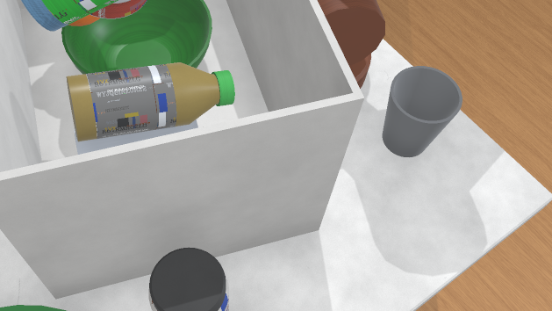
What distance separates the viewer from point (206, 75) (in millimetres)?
498

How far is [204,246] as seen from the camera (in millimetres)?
539

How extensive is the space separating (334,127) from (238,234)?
16.3 centimetres

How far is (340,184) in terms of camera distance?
0.62 m

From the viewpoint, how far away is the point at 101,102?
1.489ft

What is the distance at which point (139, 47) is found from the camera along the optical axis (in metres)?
0.69

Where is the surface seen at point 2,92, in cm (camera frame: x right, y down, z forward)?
(-23.1, -5.3, 48.8)

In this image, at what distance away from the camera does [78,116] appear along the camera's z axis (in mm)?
449

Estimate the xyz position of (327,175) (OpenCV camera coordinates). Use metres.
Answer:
(0.043, 0.016, 0.492)

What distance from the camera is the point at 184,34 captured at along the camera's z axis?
688 mm

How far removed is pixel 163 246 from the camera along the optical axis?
511 mm

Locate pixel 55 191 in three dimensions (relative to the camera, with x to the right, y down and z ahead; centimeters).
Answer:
(-14.5, 2.4, 38.3)

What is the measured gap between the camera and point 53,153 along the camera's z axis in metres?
0.61
